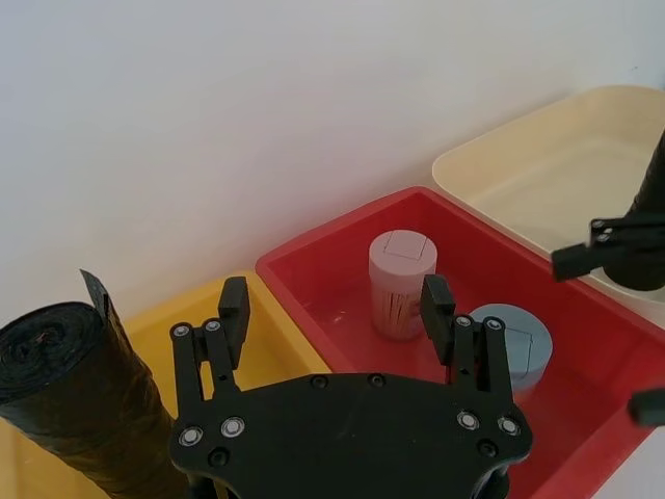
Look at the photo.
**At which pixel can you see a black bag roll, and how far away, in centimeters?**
(74, 394), 15.1 cm

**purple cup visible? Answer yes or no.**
no

